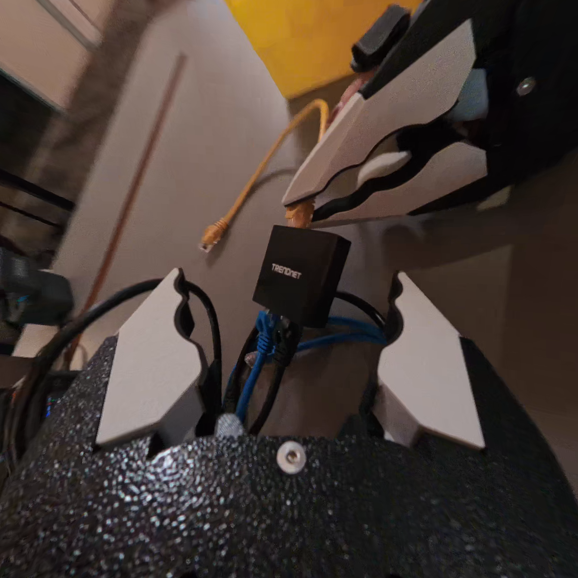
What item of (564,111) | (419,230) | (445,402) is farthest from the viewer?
(419,230)

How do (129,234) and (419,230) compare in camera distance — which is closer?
(419,230)

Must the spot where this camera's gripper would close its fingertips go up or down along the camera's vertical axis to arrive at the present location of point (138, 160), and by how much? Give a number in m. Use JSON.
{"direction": "up", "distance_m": 0.191}

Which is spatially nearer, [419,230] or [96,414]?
[96,414]

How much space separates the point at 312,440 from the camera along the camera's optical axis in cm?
5.2

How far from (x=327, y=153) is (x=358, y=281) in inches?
3.79

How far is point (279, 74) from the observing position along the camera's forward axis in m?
0.24

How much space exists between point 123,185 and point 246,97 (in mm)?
238

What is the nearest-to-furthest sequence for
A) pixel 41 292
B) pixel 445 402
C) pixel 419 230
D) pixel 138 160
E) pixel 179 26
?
pixel 445 402
pixel 419 230
pixel 41 292
pixel 138 160
pixel 179 26

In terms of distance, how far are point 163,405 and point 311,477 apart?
4.0cm

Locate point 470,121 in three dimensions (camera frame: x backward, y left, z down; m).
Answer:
(-0.121, -0.091, -0.083)

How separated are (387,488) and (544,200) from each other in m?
0.20

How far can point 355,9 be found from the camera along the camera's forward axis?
0.19m

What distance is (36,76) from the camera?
2657 millimetres

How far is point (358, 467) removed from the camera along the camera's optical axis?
0.158 ft

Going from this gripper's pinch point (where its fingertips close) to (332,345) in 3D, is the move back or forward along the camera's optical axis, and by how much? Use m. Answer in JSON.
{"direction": "forward", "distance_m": 0.030}

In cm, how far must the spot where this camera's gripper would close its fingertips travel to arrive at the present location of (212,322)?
8.1

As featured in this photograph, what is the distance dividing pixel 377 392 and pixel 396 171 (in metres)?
0.12

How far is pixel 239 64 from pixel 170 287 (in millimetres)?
386

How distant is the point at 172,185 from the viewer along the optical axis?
12.99 inches

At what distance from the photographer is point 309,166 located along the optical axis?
12.9 cm

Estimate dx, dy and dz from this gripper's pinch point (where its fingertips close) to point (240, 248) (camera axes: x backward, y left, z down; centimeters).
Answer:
(-9.5, 5.0, -2.6)

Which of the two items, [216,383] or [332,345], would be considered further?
[216,383]

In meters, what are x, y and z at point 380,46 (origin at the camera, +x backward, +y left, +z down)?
(-0.103, -0.039, -0.103)

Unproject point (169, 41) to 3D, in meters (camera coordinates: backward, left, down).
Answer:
(-0.456, 0.225, -0.467)

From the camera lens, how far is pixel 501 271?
0.492 ft

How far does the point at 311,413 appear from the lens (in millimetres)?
174
